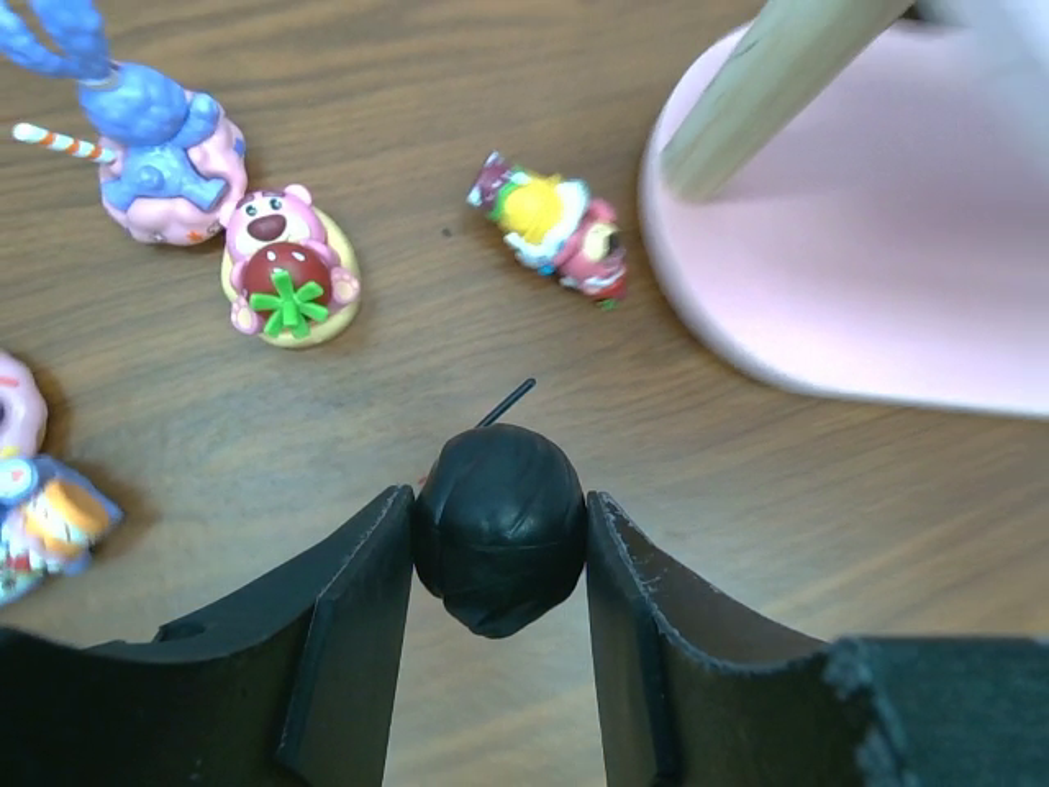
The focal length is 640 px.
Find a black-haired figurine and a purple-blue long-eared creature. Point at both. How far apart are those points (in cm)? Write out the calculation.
Black-haired figurine: pixel (500, 504), depth ≈ 12.8 cm
Purple-blue long-eared creature: pixel (133, 105), depth ≈ 22.3 cm
Offset in the image plane ≈ 18.3 cm
Depth offset = 22.3 − 12.8 = 9.5 cm
Distance = √(offset in the image plane² + depth offset²) = √(18.3² + 9.5²) = 20.6 cm
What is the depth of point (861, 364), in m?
0.277
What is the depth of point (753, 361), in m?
0.272
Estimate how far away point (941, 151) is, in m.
0.295
